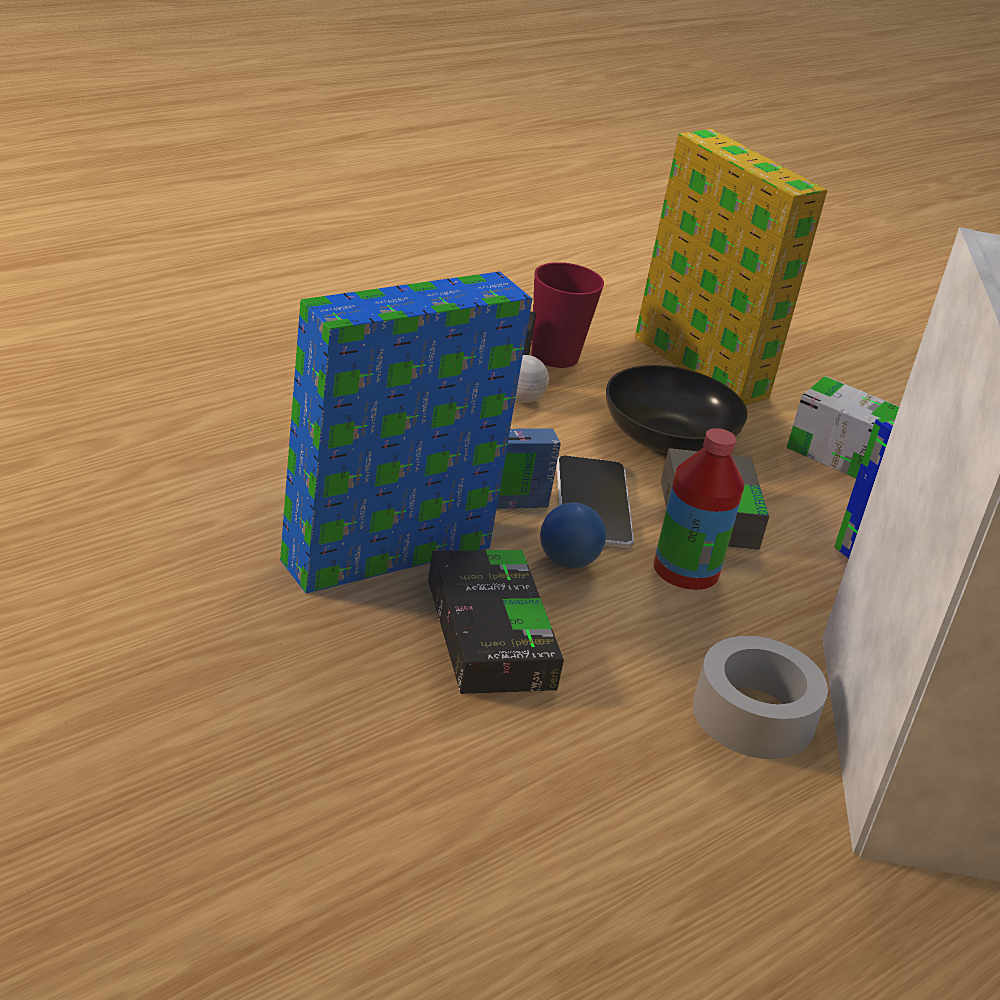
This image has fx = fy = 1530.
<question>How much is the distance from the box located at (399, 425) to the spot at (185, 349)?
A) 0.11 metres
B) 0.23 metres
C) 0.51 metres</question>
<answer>C</answer>
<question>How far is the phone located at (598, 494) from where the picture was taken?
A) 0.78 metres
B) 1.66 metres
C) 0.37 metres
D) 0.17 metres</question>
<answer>B</answer>
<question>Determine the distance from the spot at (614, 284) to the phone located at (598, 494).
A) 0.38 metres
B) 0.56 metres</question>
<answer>B</answer>
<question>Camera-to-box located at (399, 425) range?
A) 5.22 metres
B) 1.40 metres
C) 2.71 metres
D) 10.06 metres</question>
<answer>B</answer>
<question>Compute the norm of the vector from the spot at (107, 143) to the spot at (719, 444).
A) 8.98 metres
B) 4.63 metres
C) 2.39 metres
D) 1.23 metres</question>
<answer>D</answer>
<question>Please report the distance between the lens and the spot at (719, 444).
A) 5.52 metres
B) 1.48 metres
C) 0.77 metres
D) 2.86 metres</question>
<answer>B</answer>
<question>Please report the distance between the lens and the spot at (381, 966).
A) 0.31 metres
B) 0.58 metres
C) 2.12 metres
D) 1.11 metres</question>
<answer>D</answer>
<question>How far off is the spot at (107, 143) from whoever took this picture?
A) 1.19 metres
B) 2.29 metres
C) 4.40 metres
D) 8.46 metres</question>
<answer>B</answer>
